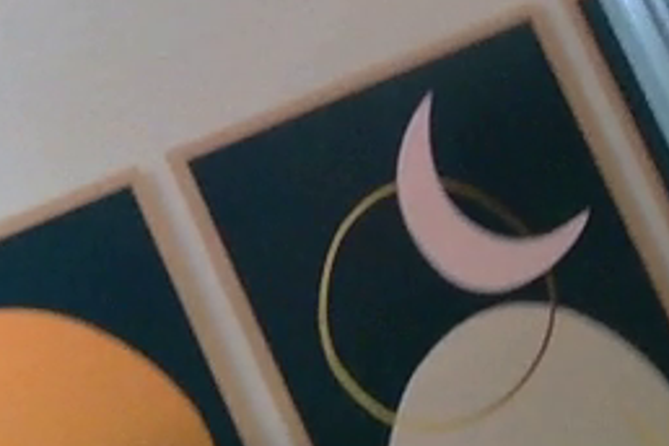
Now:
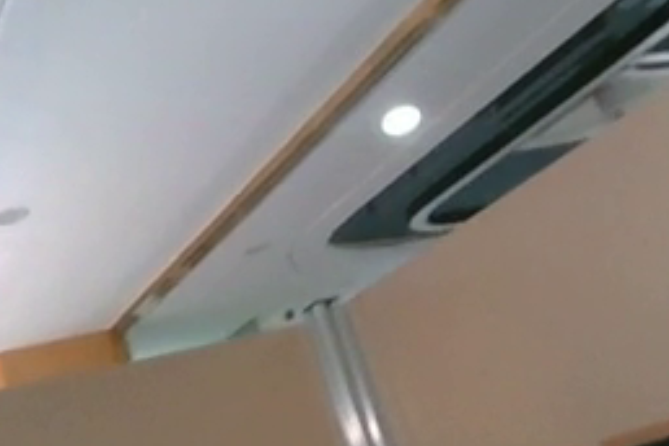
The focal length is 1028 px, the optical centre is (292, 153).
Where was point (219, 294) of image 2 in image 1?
out of view
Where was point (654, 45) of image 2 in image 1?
out of view
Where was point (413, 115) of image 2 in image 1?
out of view
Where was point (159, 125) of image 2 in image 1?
out of view
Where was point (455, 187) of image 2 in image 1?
out of view
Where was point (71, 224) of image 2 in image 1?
out of view
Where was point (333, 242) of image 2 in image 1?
out of view
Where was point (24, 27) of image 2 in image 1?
out of view
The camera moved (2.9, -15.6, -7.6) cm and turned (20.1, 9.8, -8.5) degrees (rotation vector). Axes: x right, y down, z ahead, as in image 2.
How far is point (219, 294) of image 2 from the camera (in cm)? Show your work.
Match in image 1: out of view, so can't triangulate
Depth: about 515.8 cm
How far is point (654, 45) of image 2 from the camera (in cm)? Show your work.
Match in image 1: out of view, so can't triangulate
Depth: about 363.2 cm
